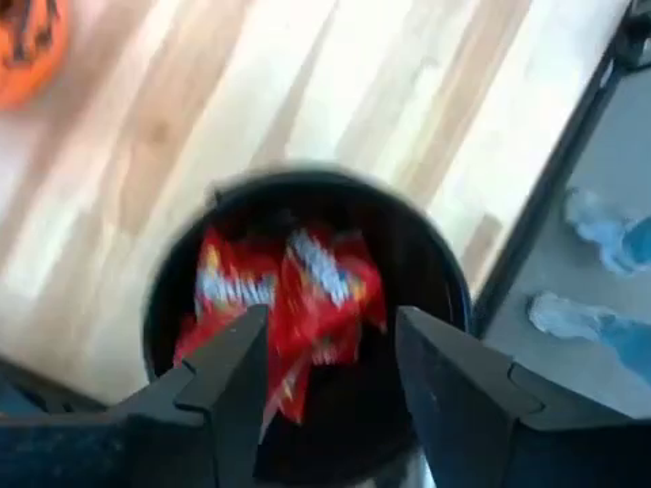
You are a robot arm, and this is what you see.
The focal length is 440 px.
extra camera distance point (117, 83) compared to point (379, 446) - 6 cm
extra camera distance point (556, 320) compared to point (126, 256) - 90 cm
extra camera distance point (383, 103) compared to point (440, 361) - 23 cm
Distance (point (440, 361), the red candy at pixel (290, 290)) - 16 cm
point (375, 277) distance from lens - 25 cm
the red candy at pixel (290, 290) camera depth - 24 cm
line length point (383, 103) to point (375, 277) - 13 cm
